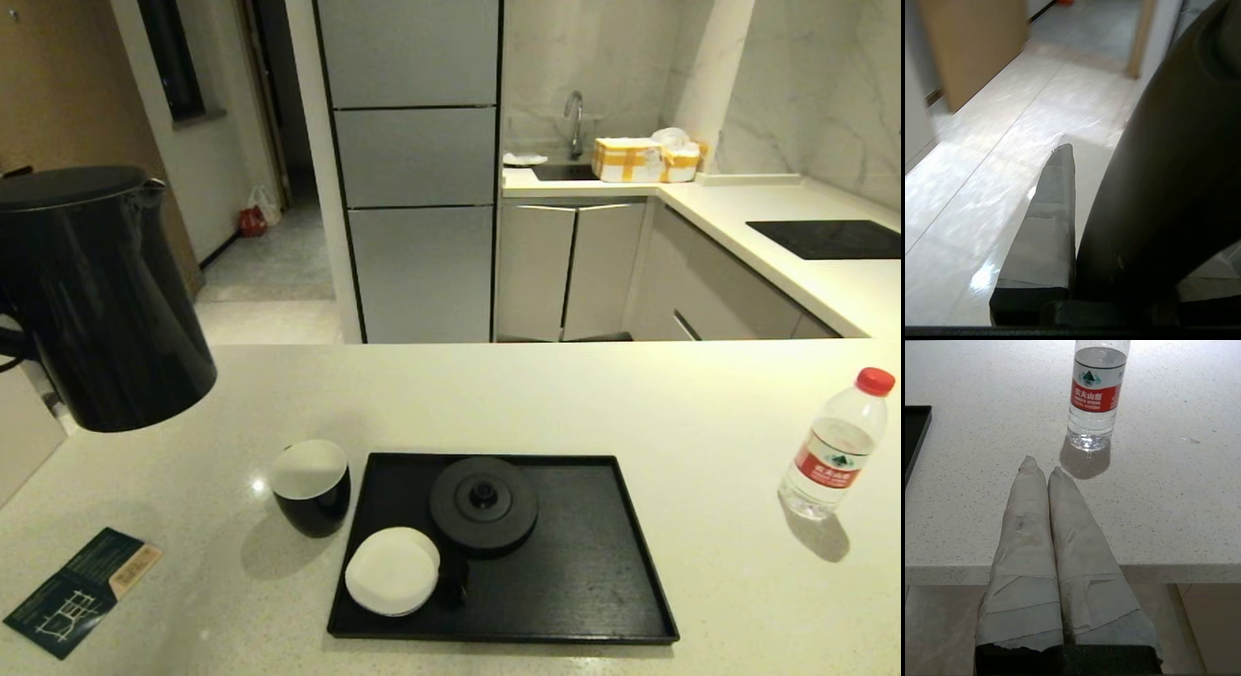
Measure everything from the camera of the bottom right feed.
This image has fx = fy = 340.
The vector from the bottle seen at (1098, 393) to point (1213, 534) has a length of 20.6 cm.
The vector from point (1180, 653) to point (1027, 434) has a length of 94.4 cm.
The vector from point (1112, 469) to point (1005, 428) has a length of 17.0 cm.
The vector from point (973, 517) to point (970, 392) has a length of 28.9 cm.
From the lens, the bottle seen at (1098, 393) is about 40.6 cm away.
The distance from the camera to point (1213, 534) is 38.9 cm.
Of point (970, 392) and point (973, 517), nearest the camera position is point (973, 517).
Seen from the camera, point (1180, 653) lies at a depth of 112.1 cm.
